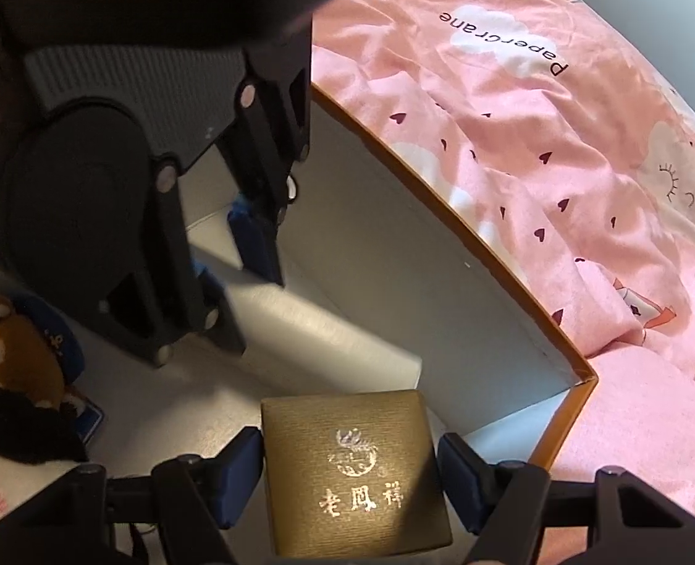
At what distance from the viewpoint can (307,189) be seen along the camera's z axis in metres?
0.250

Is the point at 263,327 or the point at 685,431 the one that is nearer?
the point at 263,327

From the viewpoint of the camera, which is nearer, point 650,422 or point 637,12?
point 650,422

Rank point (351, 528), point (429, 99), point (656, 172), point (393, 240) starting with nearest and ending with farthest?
1. point (351, 528)
2. point (393, 240)
3. point (429, 99)
4. point (656, 172)

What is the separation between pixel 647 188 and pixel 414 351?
50.2 centimetres

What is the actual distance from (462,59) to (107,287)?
497 mm

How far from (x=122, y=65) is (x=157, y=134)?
2.5cm

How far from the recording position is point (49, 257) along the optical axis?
8.0cm

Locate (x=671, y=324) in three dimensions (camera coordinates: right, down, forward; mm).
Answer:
(337, 35, 396)

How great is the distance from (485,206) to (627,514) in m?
0.282

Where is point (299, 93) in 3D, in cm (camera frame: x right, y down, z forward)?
(-1.8, -7.0, 16.1)

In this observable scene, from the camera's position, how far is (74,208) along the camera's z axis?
82mm

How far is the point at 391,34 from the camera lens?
1.366 ft

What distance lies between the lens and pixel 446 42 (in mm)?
495

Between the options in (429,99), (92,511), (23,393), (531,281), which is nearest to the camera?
(92,511)

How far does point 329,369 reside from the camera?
7.86 inches

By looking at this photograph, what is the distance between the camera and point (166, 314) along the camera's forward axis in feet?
0.440

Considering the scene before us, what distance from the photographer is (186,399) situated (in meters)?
0.228

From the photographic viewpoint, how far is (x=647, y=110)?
1.705 feet

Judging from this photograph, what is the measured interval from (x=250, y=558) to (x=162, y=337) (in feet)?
0.432

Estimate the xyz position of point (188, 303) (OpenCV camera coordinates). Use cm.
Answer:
(-4.8, 0.6, 13.4)

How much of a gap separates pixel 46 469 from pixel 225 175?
191mm

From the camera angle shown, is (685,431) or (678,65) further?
(678,65)
